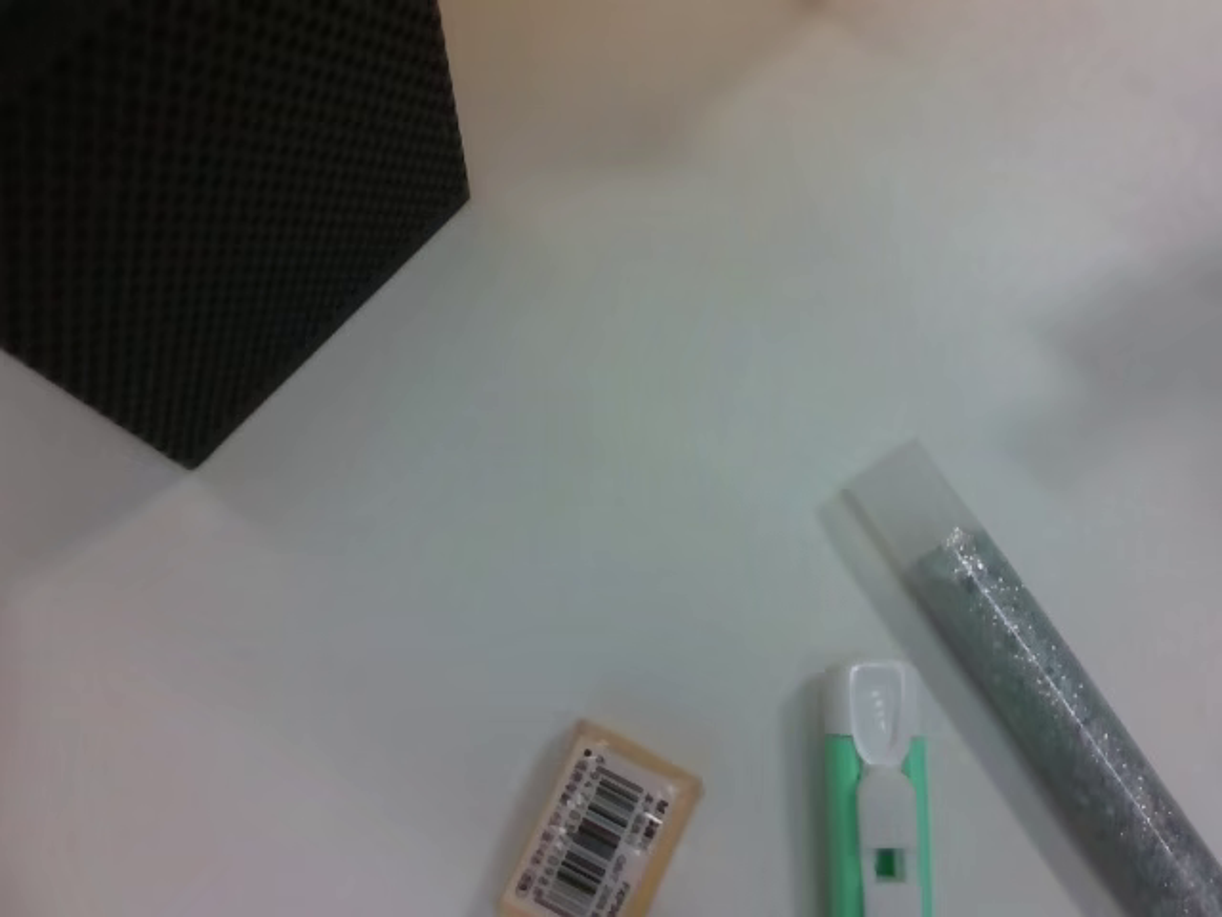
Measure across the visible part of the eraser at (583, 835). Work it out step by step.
Physical size: about 2.1 cm
Edge pixels: (538, 815), (663, 871)
Apparent size = sqrt((663 - 538)^2 + (871 - 815)^2) = 137 px
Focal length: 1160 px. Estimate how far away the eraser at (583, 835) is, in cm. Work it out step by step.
Distance from the camera = focal length * physical size / apparent size = 1160 * 2.1 / 137 = 17.8 cm
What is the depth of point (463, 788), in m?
0.20
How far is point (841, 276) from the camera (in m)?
0.22
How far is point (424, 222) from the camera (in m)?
0.21
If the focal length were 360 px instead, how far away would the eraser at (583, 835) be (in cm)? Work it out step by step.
Distance from the camera = focal length * physical size / apparent size = 360 * 2.1 / 137 = 5.5 cm
